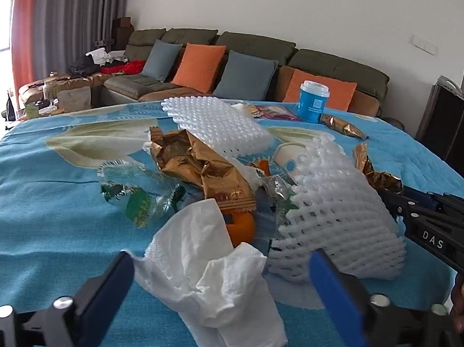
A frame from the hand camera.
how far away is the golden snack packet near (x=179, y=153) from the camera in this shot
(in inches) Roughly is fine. 7 in, roughly.
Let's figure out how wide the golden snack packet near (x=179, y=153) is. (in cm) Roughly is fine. Looks like 3 cm.
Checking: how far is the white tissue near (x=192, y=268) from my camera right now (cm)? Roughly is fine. Looks like 12 cm.
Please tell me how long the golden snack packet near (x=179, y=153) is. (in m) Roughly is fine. About 0.09 m, I think.
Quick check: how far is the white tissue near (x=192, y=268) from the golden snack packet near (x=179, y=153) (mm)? Best guess: 88 mm.
